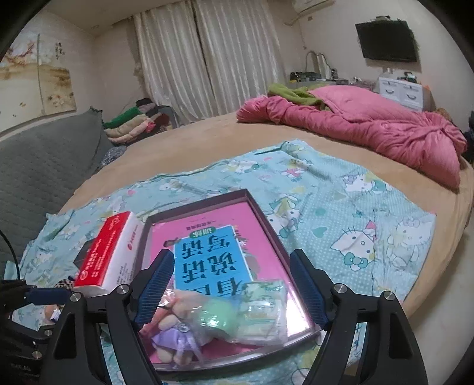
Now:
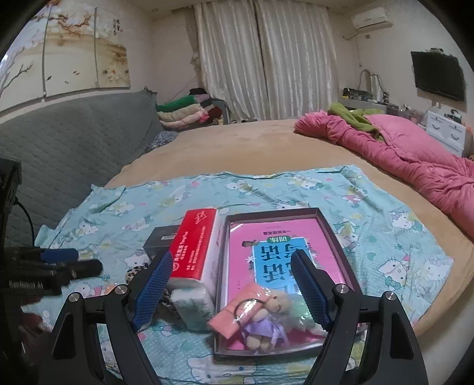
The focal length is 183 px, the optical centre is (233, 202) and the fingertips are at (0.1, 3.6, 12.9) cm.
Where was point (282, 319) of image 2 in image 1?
[192, 328]
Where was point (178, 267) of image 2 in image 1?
[87, 275]
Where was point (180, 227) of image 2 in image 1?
[99, 236]
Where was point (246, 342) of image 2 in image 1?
[158, 355]
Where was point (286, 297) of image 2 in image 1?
[195, 299]
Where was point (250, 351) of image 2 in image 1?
[167, 365]
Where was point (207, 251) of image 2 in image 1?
[113, 255]
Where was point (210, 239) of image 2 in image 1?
[118, 243]
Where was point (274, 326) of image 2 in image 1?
[181, 336]
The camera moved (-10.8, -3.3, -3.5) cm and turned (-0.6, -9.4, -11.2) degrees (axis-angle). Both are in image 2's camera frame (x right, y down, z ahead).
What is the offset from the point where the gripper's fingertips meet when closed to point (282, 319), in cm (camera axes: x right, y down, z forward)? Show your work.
In image 1: (192, 328)
Lens distortion: too large to triangulate
Depth by eye ≈ 20.5 cm
Right of the camera ≈ 6.6 cm
Down from the camera ≈ 15.9 cm
From the fingertips = (right, down, depth) - fingertips = (6.6, 15.9, 20.5) - (0.1, 3.6, 12.9) = (6.5, 12.3, 7.6) cm
Would the fingertips close on that exact spot? no
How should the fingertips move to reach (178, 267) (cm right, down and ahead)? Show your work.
In image 1: (87, 275)
Lens distortion: too large to triangulate
Depth by eye ≈ 24.7 cm
Right of the camera ≈ -8.0 cm
Down from the camera ≈ 9.4 cm
From the fingertips = (right, down, depth) - fingertips = (-8.0, 9.4, 24.7) - (0.1, 3.6, 12.9) = (-8.1, 5.8, 11.8) cm
Would the fingertips close on that exact spot? no
